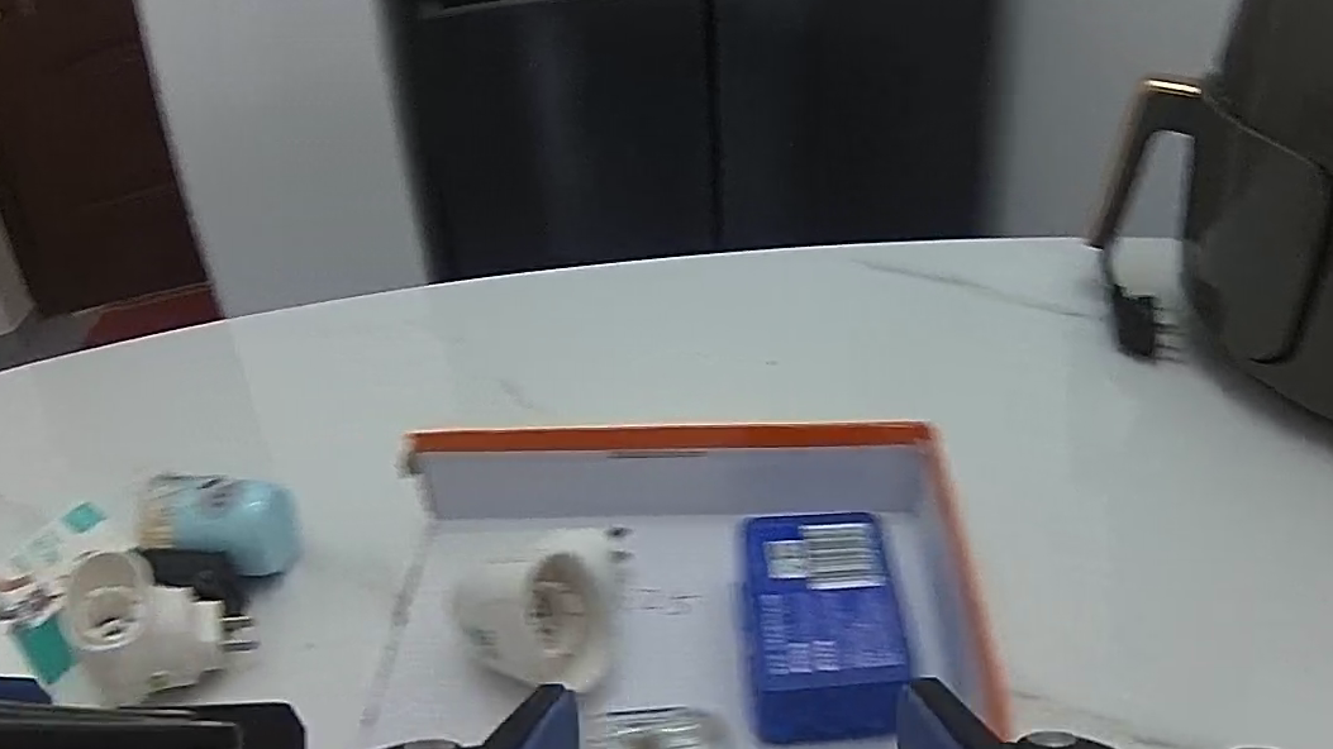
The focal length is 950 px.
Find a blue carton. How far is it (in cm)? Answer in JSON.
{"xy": [822, 628], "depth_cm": 33.0}
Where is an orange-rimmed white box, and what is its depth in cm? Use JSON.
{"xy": [963, 562], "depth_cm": 33.5}
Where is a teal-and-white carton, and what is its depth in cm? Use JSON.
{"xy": [12, 592], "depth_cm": 35.2}
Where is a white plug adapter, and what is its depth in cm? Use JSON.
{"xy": [541, 606], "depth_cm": 32.2}
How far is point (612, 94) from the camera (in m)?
1.263
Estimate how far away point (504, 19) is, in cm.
117.0
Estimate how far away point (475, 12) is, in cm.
115.7
